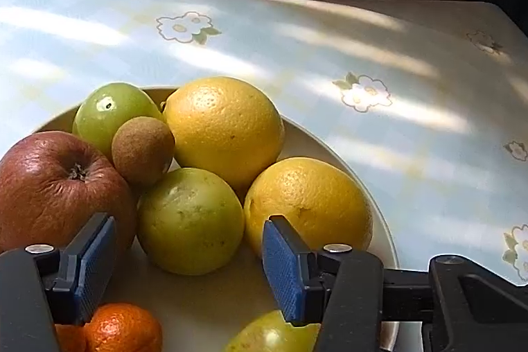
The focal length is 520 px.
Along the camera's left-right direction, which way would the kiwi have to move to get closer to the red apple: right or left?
Left
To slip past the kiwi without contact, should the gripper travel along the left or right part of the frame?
Right
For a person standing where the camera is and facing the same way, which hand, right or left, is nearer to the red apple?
Left
